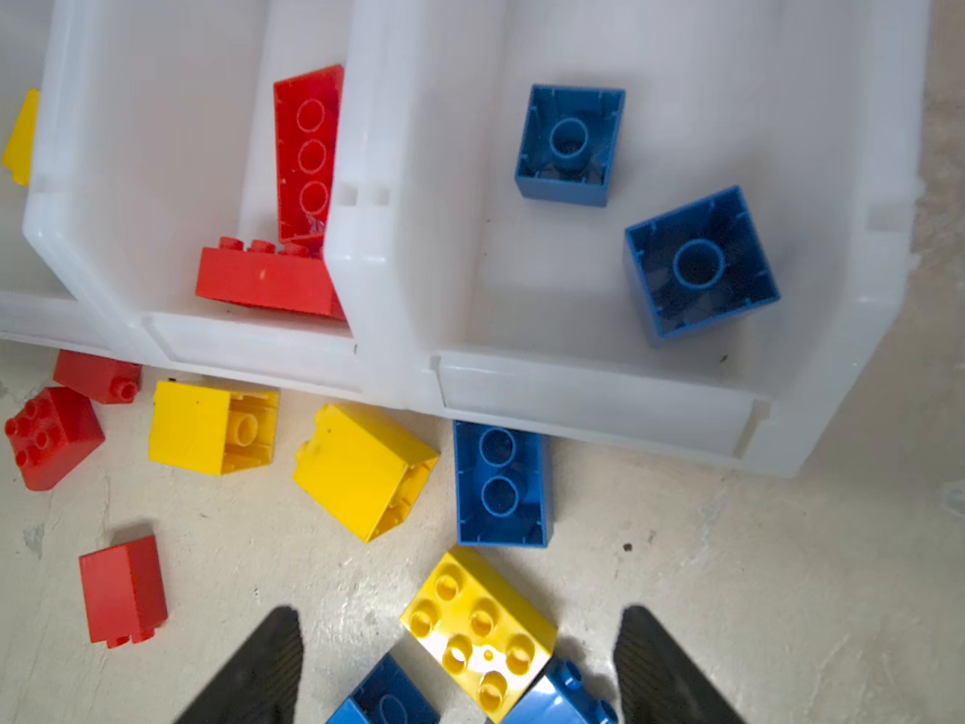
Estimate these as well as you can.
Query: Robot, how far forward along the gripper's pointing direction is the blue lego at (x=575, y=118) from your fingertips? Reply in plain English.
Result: Moving straight along its axis, the tool tip reaches the level of the blue lego at (x=575, y=118) after 139 mm.
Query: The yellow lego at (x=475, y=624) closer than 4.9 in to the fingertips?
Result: yep
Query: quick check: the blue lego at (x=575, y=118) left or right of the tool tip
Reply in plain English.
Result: To grasp the blue lego at (x=575, y=118), the jaws have to slide right.
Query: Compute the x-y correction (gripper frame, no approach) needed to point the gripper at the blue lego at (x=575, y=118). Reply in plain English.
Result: In the tool frame, pointing the fingers straight at the blue lego at (x=575, y=118) calls for a shift of 41 mm right and 78 mm up.
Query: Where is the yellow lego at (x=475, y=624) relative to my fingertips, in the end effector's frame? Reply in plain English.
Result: The TCP reaches the yellow lego at (x=475, y=624) after a tool-frame translation of 5 mm right, 72 mm down and 59 mm forward.
